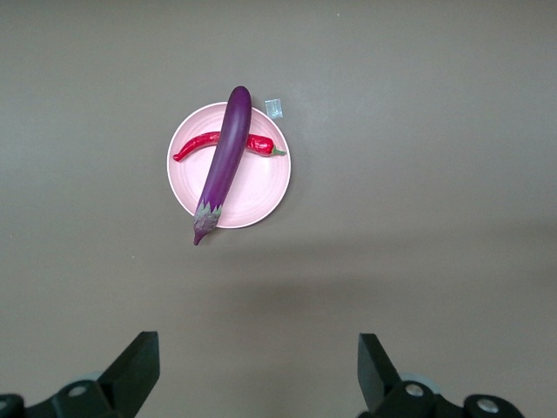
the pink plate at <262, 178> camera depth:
0.55 m
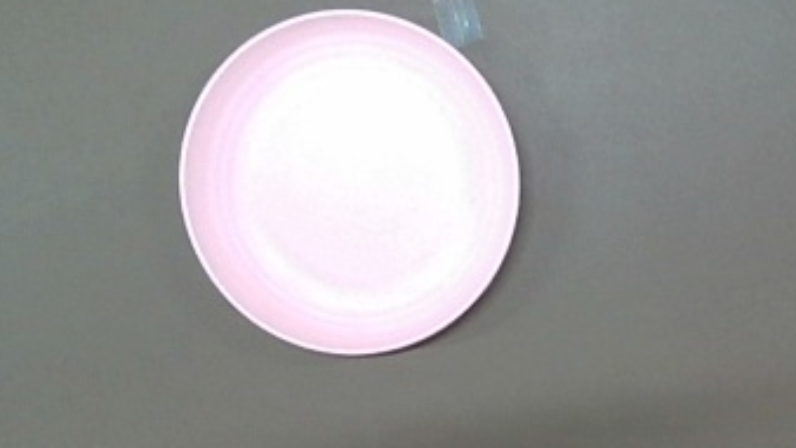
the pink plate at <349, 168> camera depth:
0.54 m
